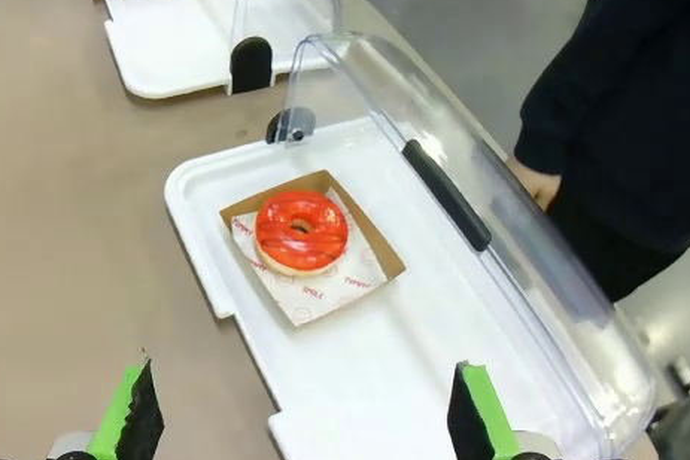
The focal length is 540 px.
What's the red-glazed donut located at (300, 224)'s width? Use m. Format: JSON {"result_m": 0.089}
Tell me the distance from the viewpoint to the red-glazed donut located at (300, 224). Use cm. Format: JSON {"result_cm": 53.2}
